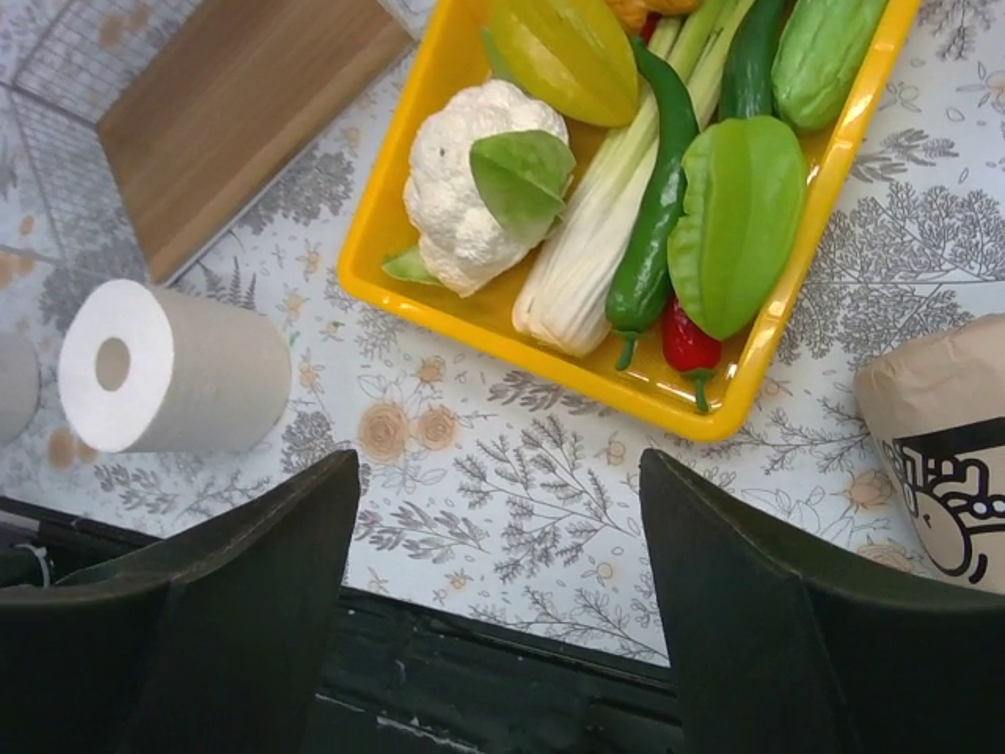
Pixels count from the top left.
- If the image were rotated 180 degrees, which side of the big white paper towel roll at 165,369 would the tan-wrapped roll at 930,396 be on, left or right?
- left
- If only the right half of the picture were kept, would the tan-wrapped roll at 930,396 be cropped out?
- no
